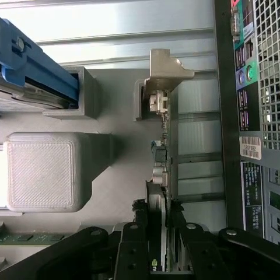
### Okay, the silver bracket at column 165, row 73 versus point column 225, row 139: which one's closer to the camera?
The silver bracket at column 165, row 73.

### Okay, point column 250, row 15 versus point column 271, row 23: which one's closer to the camera?
Point column 271, row 23.

### Okay, point column 222, row 78 versus point column 90, row 145: which one's closer to the camera?
Point column 90, row 145.

### Find the depth of point column 189, row 86.
About 22 cm.

### How far into the scene is point column 38, row 243, counting from the camera?
About 20 cm.

